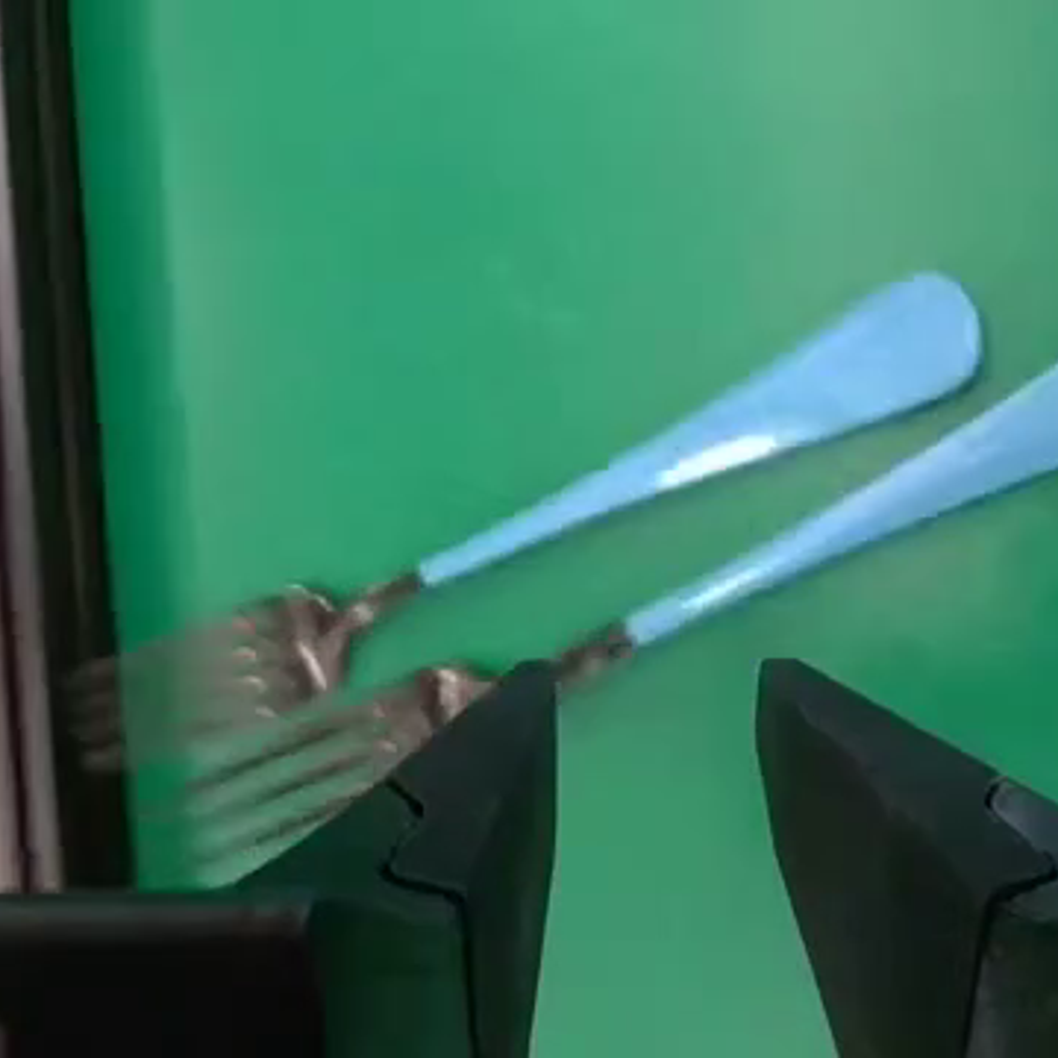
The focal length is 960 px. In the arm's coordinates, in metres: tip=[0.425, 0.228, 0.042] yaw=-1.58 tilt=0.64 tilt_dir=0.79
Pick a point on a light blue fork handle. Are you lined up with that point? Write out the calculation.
Light blue fork handle: at (897, 354)
Spot straight below the gripper: (752, 685)
Offset right in the picture ~ 0.024 m
Offset up in the picture ~ 0.046 m
Picture right, in the arm's axes = (cos(yaw), sin(yaw)) = (cos(-1.58), sin(-1.58)) = (-0.009, -1.000)
Picture up, in the arm's axes = (-sin(yaw), cos(yaw)) = (1.000, -0.009)
Move = offset right * picture right + offset up * picture up = 0.024 * (-0.009, -1.000) + 0.046 * (1.000, -0.009) = (0.046, -0.024) m
Target = tip + move = (0.425, 0.228) + (0.046, -0.024) = (0.471, 0.204) m
Distance to move = sqrt(0.046**2 + (-0.024)**2) = 0.052 m
Lined up (within 0.02 m)? 0.052 >= 0.02, so no
